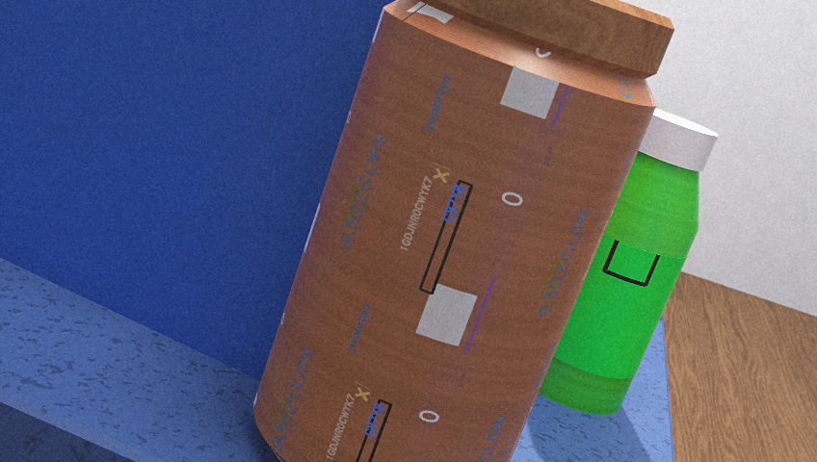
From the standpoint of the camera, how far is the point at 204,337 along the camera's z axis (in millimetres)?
309

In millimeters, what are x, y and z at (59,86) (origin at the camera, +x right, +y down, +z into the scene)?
(-104, -43, 309)

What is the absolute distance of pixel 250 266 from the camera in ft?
0.986

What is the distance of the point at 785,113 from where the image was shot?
321.7 cm

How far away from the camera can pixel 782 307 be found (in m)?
3.361

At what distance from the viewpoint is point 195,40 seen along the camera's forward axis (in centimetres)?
29.3

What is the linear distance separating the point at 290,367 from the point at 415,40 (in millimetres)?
87

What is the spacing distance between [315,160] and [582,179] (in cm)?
8.6

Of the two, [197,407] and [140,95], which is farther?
[140,95]

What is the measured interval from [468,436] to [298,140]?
96 millimetres

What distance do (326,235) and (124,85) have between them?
0.302 feet

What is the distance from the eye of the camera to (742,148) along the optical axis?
10.664ft

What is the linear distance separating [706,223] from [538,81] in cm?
323.6

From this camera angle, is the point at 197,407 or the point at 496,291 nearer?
the point at 496,291

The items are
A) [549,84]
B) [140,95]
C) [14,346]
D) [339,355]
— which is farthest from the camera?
[140,95]

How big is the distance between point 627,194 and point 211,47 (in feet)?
0.481

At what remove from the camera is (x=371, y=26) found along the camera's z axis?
0.909 ft

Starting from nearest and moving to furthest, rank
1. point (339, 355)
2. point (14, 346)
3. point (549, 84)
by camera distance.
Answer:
point (549, 84)
point (339, 355)
point (14, 346)

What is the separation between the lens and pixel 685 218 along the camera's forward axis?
1.149 feet

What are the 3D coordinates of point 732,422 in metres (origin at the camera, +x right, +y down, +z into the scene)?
(0.690, 0.407, 2.203)

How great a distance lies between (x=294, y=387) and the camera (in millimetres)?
255

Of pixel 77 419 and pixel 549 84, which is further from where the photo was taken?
pixel 77 419

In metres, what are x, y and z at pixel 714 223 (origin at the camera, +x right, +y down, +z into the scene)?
(0.981, -0.023, 3.320)
